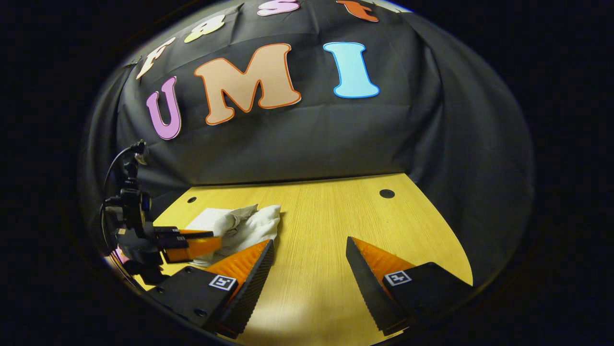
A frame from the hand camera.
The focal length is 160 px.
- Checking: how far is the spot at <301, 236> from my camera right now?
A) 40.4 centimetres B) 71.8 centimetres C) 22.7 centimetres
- A
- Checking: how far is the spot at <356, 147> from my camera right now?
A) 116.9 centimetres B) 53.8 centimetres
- B
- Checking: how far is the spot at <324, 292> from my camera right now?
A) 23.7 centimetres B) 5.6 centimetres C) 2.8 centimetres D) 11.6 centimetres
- A
